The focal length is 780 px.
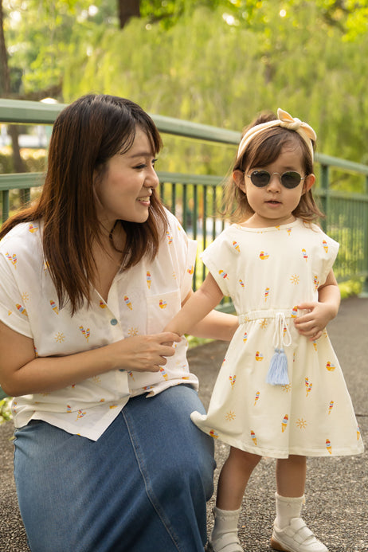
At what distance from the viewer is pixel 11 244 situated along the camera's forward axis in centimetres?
199

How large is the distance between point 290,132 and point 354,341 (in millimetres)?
3093

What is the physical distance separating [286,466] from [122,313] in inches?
23.2

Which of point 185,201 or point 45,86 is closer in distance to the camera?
point 185,201

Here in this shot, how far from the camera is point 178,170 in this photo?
1046 cm

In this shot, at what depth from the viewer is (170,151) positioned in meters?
10.5

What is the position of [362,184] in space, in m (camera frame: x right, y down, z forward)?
(2.85, -1.47, 12.49)

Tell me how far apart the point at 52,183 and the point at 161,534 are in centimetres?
91

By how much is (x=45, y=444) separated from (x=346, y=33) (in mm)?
15604

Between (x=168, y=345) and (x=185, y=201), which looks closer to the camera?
(x=168, y=345)

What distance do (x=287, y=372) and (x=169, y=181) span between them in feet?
7.08

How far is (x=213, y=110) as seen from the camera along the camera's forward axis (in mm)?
10352

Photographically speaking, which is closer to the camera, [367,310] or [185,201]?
[185,201]

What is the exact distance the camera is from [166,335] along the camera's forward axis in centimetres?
200

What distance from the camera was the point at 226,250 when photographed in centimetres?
207

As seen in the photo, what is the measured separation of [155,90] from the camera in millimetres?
10356

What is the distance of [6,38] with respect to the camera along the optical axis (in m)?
10.9

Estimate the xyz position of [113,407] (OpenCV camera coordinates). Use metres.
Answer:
(-0.18, 0.34, 2.02)

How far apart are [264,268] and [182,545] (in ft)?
2.34

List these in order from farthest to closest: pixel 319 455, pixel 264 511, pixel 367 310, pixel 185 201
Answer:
pixel 367 310 → pixel 185 201 → pixel 264 511 → pixel 319 455

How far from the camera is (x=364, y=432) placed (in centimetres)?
312

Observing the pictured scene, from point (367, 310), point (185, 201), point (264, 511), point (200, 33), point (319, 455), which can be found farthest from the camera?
point (200, 33)

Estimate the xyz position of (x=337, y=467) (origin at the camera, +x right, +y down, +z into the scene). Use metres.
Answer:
(0.53, 0.66, 2.72)
